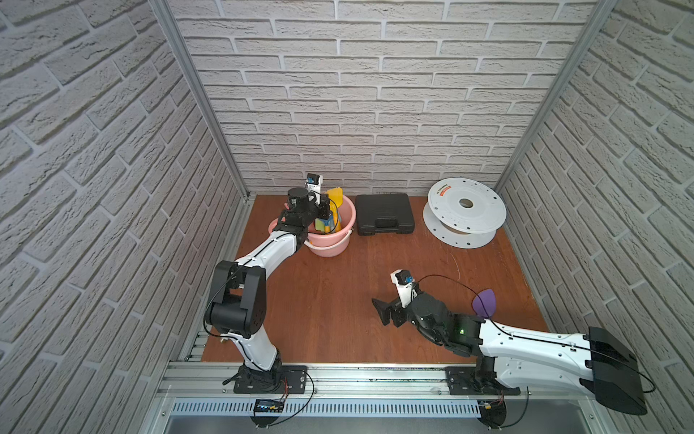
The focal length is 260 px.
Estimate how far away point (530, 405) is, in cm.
71.9
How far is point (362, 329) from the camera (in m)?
0.849
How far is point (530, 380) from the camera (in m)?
0.568
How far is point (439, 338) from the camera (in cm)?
61.6
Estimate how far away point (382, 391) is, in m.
0.742
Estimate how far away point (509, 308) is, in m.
0.898
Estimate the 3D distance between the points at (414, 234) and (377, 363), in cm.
50.9
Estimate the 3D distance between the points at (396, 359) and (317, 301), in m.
0.316
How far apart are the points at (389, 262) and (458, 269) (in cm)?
26.0
